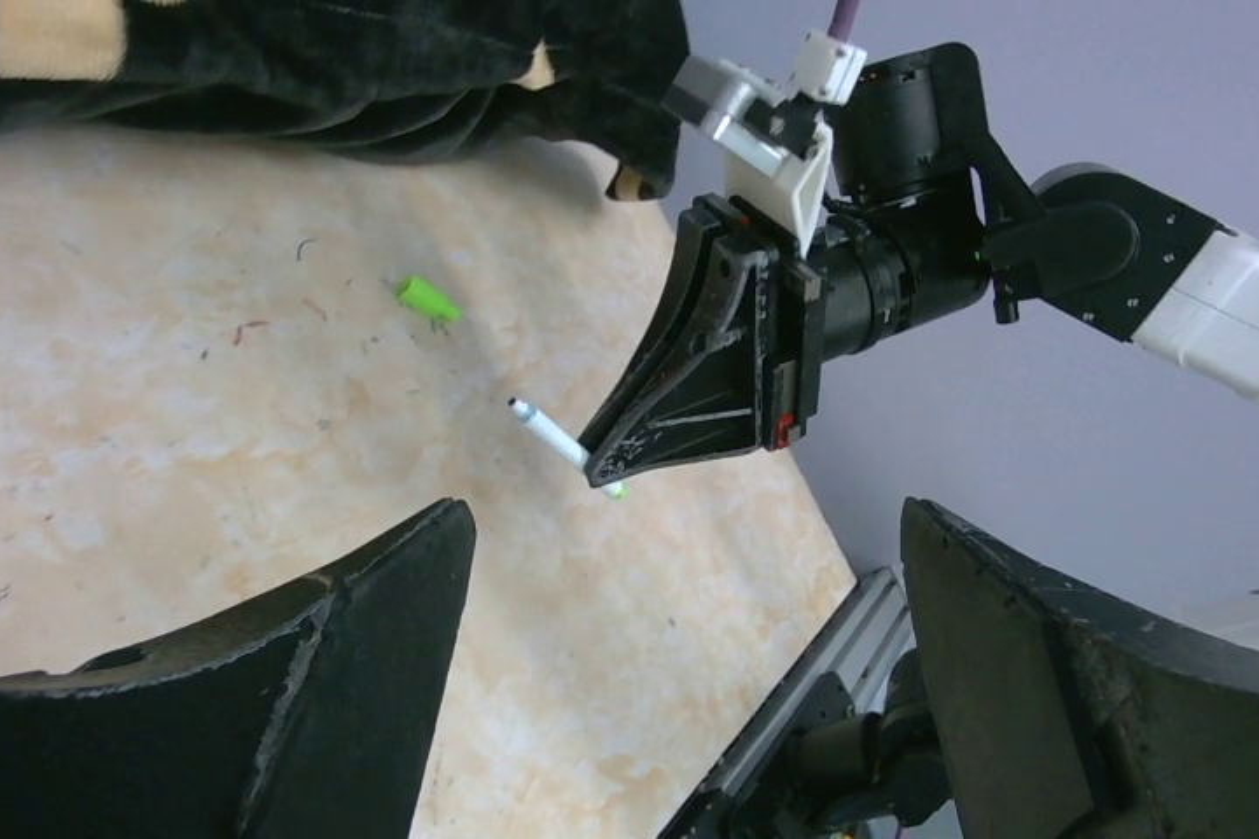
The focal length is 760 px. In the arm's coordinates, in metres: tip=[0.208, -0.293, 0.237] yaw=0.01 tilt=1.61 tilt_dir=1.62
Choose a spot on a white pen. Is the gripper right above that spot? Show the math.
White pen: at (544, 429)
Spot straight below the gripper: (204, 774)
Error right in the image ≈ 0.042 m
Error up in the image ≈ 0.125 m
Image right, in the arm's axes = (cos(yaw), sin(yaw)) = (cos(0.01), sin(0.01)) = (1.000, 0.010)
Image up, in the arm's axes = (-sin(yaw), cos(yaw)) = (-0.010, 1.000)
Move = error right × image right + error up × image up = 0.042 × (1.000, 0.010) + 0.125 × (-0.010, 1.000) = (0.041, 0.125) m
Target = tip + move = (0.208, -0.293) + (0.041, 0.125) = (0.249, -0.168) m
Distance to move = √(0.041² + 0.125²) = 0.132 m
Lined up (within 0.02 m)? 0.132 ≥ 0.02, so no
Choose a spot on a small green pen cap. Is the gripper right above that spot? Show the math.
Small green pen cap: at (422, 296)
Spot straight below the gripper: (204, 774)
Error right in the image ≈ 0.006 m
Error up in the image ≈ 0.258 m
Image right, in the arm's axes = (cos(yaw), sin(yaw)) = (cos(0.01), sin(0.01)) = (1.000, 0.010)
Image up, in the arm's axes = (-sin(yaw), cos(yaw)) = (-0.010, 1.000)
Move = error right × image right + error up × image up = 0.006 × (1.000, 0.010) + 0.258 × (-0.010, 1.000) = (0.003, 0.258) m
Target = tip + move = (0.208, -0.293) + (0.003, 0.258) = (0.211, -0.035) m
Distance to move = √(0.003² + 0.258²) = 0.258 m
Lined up (within 0.02 m)? 0.258 ≥ 0.02, so no
